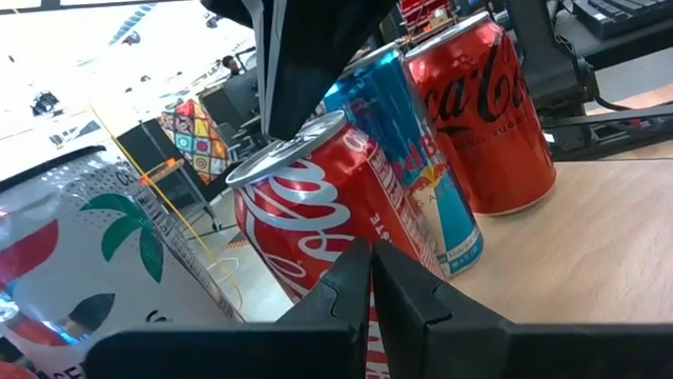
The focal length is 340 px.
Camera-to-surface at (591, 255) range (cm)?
17.1
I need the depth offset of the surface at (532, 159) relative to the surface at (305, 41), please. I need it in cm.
8.4
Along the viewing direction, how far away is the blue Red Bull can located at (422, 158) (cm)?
17.9
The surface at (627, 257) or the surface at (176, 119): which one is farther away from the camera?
surface at (176, 119)
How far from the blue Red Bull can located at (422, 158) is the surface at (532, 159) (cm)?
8.4
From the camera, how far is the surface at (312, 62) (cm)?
13.2
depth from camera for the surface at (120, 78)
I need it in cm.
430.8
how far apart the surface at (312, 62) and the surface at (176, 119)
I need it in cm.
544.5
